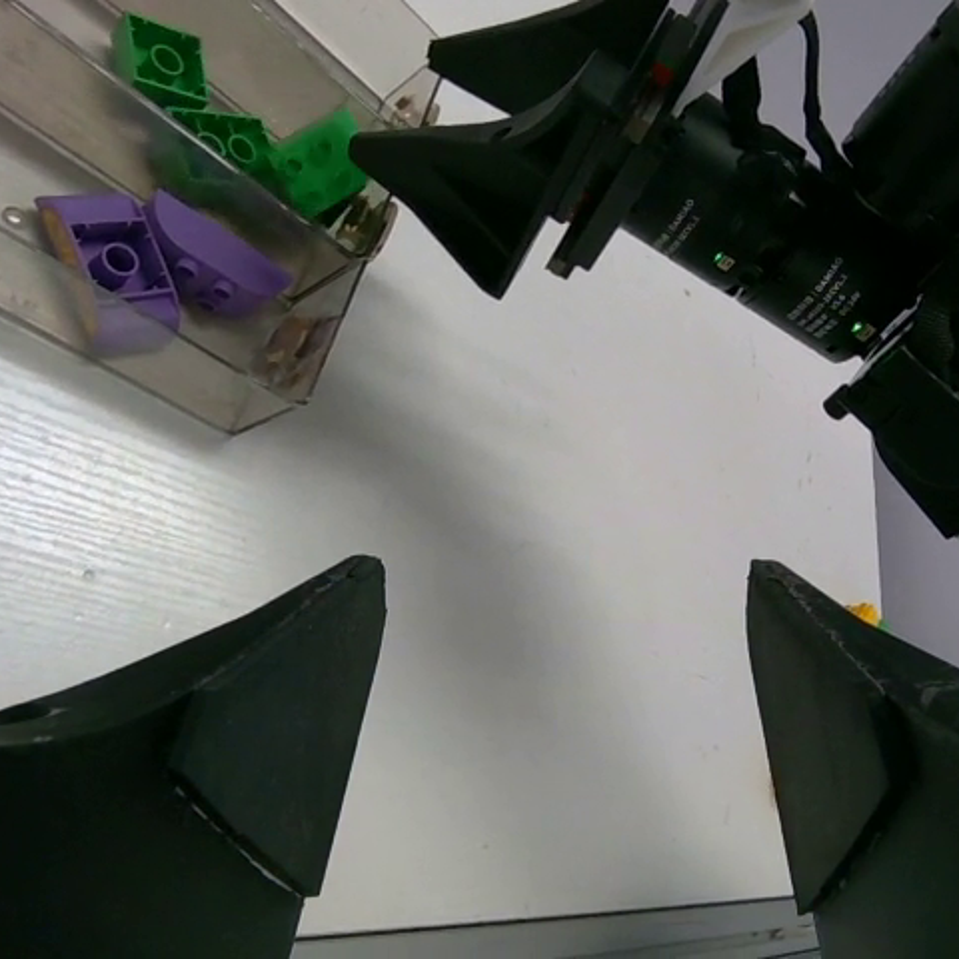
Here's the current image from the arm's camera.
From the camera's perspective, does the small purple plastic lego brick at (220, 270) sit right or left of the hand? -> left
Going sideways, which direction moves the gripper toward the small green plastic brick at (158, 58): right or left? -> left
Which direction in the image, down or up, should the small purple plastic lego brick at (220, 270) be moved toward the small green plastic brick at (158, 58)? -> up
